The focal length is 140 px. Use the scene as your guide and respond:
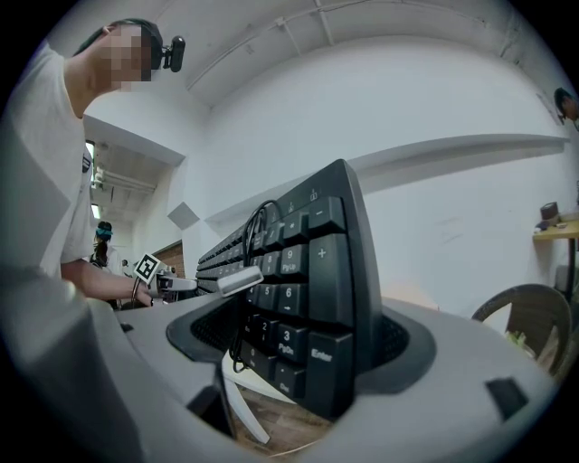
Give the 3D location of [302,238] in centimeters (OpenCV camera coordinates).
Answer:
(0.9, 0.8, 10.0)

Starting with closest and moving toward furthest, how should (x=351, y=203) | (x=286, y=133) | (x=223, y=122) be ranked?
(x=351, y=203), (x=286, y=133), (x=223, y=122)

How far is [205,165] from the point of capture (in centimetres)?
107.0

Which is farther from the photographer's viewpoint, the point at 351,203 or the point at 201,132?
the point at 201,132

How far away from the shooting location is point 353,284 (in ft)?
0.241

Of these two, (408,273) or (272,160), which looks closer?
(408,273)

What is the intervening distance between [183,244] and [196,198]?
47.9 centimetres

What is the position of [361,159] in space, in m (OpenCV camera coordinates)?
(0.339, -0.326, 0.574)

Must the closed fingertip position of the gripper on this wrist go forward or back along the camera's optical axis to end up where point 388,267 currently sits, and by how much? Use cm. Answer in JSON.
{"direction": "forward", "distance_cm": 48.8}

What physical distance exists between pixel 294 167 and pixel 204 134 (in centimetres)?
131.5

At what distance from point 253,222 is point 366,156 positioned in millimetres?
661

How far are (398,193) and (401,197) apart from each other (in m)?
0.028

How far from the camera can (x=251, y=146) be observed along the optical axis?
846 mm

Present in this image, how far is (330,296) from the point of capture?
0.070 metres

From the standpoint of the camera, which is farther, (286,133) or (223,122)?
(223,122)

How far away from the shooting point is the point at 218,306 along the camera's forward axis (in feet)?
0.254

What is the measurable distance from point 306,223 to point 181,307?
0.101 meters

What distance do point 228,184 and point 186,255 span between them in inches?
29.68

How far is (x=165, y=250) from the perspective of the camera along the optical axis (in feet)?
5.429

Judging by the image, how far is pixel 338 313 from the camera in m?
0.064

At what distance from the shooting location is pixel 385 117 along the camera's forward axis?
0.497 m

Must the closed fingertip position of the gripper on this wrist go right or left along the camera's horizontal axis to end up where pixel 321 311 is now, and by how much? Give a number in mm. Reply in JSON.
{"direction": "right", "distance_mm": 25}

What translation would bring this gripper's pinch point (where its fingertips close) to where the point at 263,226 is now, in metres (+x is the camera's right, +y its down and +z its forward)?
(-0.020, -0.054, 0.031)

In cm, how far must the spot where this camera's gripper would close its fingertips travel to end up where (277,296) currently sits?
1.3

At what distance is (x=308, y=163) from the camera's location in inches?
25.74

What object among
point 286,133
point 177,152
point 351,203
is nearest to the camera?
point 351,203

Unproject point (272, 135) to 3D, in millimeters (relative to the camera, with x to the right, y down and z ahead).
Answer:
(-114, -594, 778)
